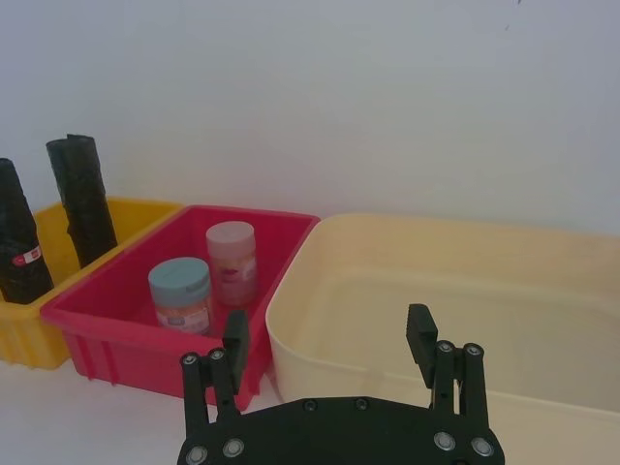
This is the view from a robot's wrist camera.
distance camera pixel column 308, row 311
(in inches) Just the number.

16

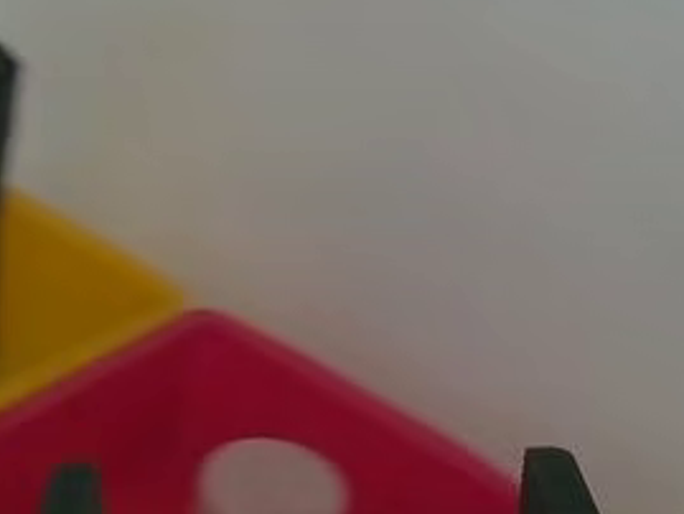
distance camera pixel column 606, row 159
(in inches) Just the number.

16

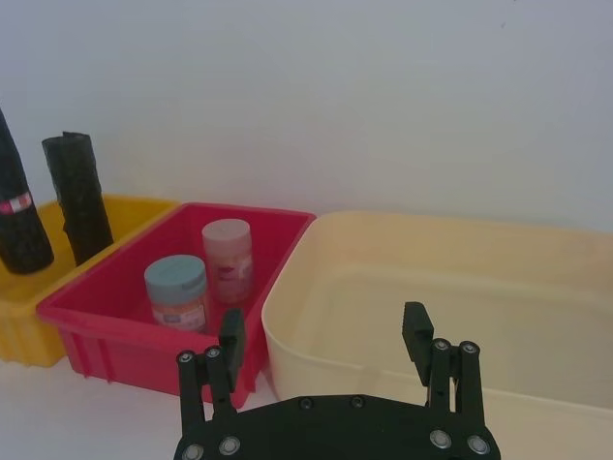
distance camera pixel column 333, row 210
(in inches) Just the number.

21

